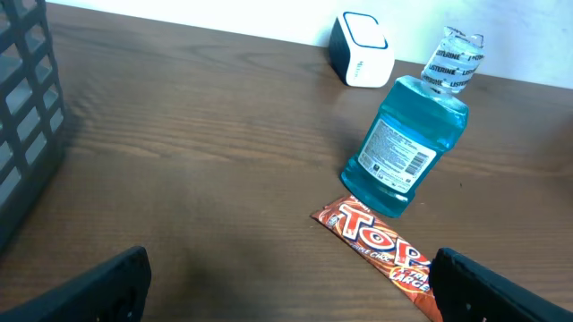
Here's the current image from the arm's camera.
### Estimate the sideways and vertical offset of the white barcode scanner from the gripper's line of sight.
right by 11.6cm and up by 2.5cm

### Would you say the grey basket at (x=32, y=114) is less than 10cm from the gripper's fingertips? Write 1 for yes and 0 for no.
0

### Robot, is the long red candy bar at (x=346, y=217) under 40cm from your finger tips? Write 1 for yes and 0 for no.
1

### What is the projected distance from the fingertips to the white barcode scanner along the approach direction?
42.6cm

